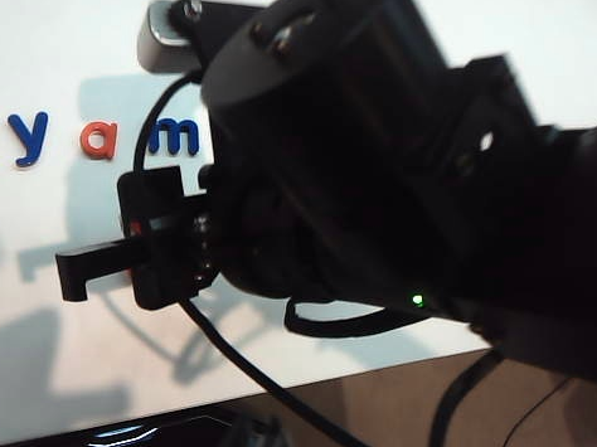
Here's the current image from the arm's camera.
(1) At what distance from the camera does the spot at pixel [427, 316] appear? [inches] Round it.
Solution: I'd say 7 inches.
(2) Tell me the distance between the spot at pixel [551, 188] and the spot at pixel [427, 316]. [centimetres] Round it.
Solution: Close to 5 centimetres.
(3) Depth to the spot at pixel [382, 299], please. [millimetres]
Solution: About 178 millimetres.
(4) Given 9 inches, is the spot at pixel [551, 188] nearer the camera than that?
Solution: Yes
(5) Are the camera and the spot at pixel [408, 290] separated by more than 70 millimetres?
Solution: Yes
